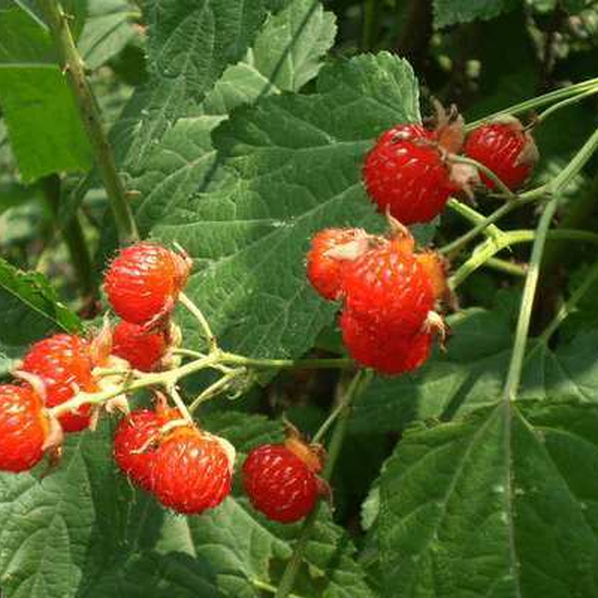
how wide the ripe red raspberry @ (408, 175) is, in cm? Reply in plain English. In reality, the ripe red raspberry @ (408, 175) is 1.5 centimeters wide.
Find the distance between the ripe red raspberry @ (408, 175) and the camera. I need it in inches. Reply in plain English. From the lens, the ripe red raspberry @ (408, 175) is about 6.8 inches away.
